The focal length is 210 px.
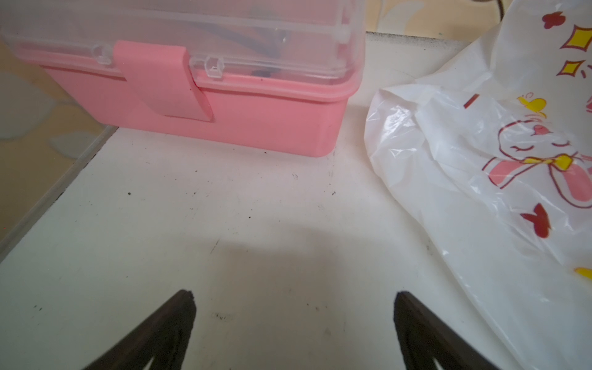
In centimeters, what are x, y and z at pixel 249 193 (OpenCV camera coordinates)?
(-3.9, 0.7, 17.5)

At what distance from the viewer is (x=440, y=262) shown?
147 mm

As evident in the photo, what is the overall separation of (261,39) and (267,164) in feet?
0.306

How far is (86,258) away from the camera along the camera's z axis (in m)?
0.148

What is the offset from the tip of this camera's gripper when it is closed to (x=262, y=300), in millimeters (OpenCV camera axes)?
(-21, 21, 39)

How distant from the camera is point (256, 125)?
0.560ft

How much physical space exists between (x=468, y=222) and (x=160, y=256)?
9.31 inches

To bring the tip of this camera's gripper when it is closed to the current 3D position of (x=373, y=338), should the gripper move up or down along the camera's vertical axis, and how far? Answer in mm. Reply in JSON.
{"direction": "down", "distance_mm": 37}

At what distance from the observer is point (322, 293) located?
137 millimetres

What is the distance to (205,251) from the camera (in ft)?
0.493

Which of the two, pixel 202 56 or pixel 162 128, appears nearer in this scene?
pixel 202 56

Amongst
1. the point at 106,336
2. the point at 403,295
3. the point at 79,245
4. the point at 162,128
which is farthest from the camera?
the point at 162,128

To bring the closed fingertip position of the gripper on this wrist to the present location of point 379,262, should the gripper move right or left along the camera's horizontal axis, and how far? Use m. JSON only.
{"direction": "right", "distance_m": 0.060}

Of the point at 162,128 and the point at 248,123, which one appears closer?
the point at 248,123

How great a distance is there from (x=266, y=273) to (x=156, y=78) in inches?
5.75

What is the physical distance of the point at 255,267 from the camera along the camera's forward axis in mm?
145

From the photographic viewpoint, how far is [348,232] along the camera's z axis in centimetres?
15.8

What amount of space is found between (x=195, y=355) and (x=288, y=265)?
71 millimetres

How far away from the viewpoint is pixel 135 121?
0.202m

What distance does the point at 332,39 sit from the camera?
0.390 feet

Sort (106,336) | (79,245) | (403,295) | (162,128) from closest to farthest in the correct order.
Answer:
(403,295) < (106,336) < (79,245) < (162,128)

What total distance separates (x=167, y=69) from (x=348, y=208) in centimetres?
15.7

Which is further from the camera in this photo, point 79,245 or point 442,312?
point 79,245

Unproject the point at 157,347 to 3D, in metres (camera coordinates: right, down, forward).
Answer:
(-0.047, 0.053, 0.071)

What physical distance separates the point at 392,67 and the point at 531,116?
0.157 meters

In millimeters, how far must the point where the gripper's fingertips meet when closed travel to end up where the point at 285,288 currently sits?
46

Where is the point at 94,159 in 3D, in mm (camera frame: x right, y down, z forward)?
(-192, -22, 196)
